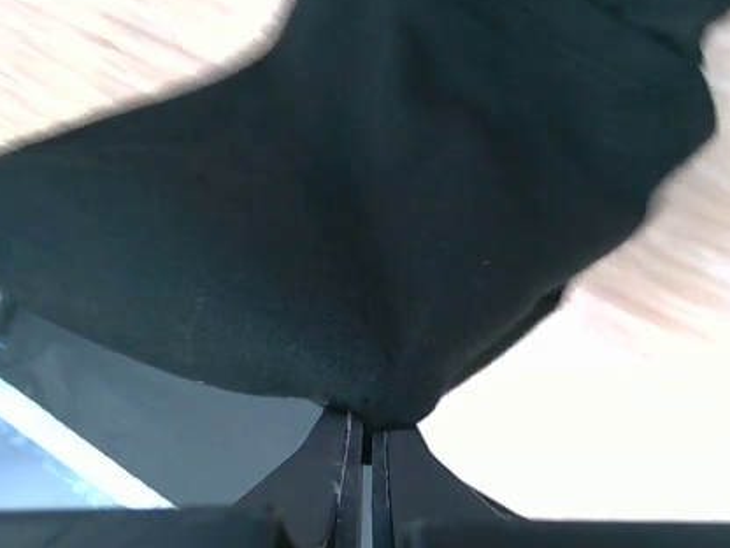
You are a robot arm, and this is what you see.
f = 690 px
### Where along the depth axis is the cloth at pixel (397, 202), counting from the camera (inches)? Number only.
9.4

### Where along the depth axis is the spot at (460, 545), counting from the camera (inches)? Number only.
1.3

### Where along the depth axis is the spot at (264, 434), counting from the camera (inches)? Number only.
14.2

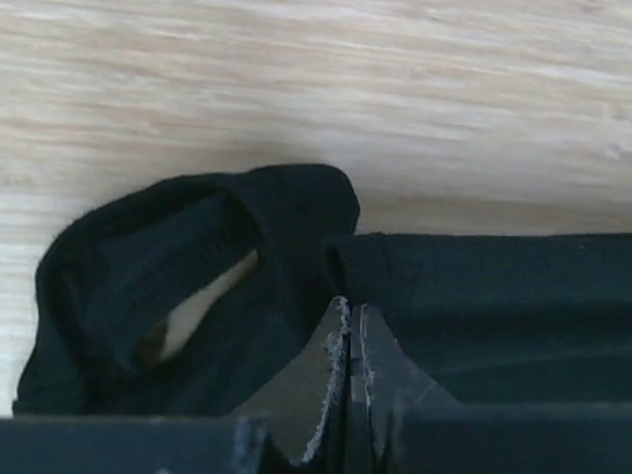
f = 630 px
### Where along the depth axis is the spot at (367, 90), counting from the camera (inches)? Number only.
9.1

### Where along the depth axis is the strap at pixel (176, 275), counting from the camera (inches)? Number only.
8.7

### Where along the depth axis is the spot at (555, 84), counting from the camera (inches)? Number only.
9.4

